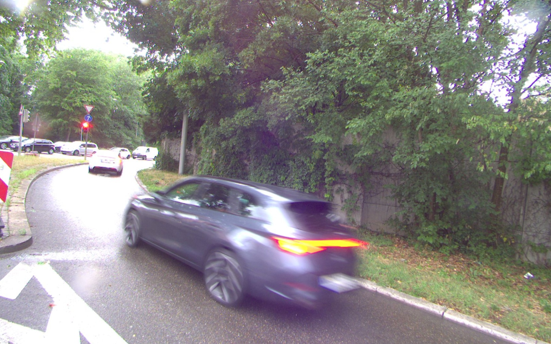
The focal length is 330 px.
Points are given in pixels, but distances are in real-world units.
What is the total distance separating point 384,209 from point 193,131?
1839 centimetres

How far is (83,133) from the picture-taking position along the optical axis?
2222 inches

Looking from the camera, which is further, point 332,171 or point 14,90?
point 14,90

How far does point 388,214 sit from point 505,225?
312cm

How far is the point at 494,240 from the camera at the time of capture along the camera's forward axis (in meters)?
7.57

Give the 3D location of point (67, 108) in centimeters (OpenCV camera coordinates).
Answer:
(-3282, -970, 5142)

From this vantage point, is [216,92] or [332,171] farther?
[216,92]

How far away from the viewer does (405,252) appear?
284 inches

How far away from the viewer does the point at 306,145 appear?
9430 mm

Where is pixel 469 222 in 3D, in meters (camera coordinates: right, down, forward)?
(4.53, 1.14, 7.70)

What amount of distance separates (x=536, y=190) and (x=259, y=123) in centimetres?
661

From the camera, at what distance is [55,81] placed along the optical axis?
51.2m

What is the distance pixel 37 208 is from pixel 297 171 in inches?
252

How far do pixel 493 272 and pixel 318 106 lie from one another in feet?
15.3

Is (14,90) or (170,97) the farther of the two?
(14,90)

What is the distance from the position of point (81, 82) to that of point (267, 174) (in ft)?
186

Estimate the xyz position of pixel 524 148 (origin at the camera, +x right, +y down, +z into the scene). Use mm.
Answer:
(4599, -426, 6093)

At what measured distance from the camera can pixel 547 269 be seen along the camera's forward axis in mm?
6988

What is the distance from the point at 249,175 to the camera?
11075mm

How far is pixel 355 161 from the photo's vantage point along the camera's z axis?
911 centimetres

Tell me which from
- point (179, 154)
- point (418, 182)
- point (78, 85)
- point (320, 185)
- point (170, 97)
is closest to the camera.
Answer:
point (418, 182)

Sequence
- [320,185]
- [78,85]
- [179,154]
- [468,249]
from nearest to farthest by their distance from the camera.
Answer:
[468,249], [320,185], [179,154], [78,85]

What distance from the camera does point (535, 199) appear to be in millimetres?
7398
